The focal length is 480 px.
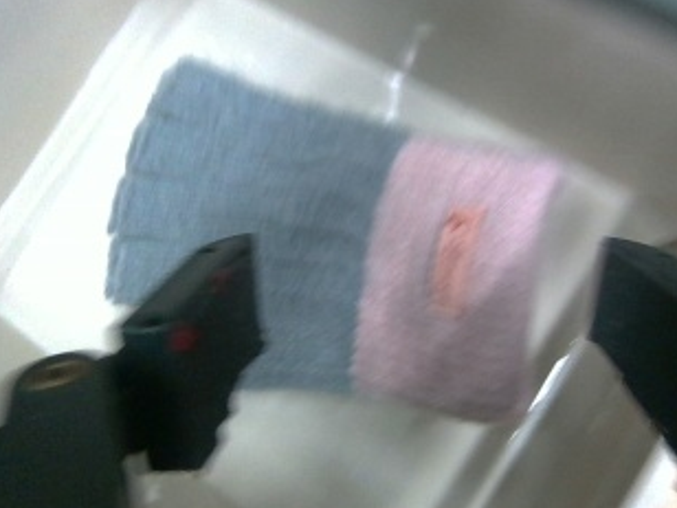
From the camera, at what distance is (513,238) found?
12.3 centimetres

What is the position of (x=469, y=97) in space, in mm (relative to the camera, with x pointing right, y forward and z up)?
(48, 169, 57)

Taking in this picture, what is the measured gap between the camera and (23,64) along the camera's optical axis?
0.640 ft

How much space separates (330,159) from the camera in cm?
16.5

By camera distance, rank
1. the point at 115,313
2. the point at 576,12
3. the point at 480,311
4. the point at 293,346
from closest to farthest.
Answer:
the point at 576,12, the point at 480,311, the point at 293,346, the point at 115,313

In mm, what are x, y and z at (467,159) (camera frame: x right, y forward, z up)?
(37, 133, 27)

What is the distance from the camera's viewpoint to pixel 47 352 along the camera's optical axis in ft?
0.677

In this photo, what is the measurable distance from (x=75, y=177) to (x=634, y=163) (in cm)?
22.0

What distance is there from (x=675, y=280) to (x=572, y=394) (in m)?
0.097

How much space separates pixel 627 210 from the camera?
0.160m

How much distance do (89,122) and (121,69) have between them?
2.7 cm

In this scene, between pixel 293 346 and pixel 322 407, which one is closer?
pixel 293 346

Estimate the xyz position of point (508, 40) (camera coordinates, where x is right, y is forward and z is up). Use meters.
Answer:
(0.047, 0.126, 0.059)

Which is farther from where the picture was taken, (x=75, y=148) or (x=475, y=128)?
(x=75, y=148)

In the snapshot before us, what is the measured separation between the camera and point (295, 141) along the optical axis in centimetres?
17.2

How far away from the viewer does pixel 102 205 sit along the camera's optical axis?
21.1 cm

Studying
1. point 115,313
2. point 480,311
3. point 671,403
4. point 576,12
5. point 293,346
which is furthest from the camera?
point 115,313

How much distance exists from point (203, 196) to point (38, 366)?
4.36 inches

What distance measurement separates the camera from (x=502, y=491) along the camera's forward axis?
0.158m

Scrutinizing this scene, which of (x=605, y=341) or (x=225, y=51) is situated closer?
(x=605, y=341)

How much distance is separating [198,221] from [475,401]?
0.367 feet

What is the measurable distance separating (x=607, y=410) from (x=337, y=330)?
3.69 inches

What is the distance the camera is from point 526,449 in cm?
15.7
